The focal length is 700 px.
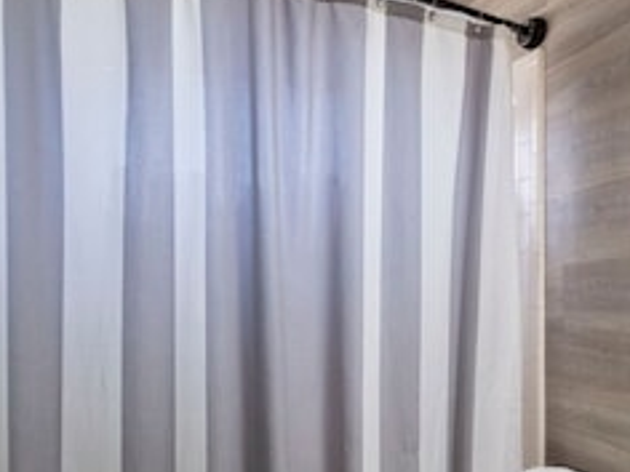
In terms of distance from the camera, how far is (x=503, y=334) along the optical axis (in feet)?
6.08

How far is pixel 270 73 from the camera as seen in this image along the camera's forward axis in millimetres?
1777

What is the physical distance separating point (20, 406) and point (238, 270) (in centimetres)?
54

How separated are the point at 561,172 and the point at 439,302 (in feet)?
1.59

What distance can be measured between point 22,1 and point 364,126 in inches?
30.6

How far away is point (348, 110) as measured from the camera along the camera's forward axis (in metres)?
1.84

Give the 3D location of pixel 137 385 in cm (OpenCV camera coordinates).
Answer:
(-38, 35, 169)

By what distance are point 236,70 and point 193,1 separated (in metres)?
0.18

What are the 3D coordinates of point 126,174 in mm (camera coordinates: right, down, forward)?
(-405, -130, 1743)

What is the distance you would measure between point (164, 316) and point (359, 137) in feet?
2.12

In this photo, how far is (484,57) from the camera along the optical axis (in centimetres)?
193

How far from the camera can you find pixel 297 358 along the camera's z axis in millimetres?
1747

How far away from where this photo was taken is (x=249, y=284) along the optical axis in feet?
5.80

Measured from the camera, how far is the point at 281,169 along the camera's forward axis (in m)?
1.79

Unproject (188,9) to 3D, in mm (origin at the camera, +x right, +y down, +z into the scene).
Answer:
(-271, -523, 1794)

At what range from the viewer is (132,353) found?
1705 mm

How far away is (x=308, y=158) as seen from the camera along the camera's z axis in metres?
1.81

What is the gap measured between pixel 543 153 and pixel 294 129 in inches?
27.0
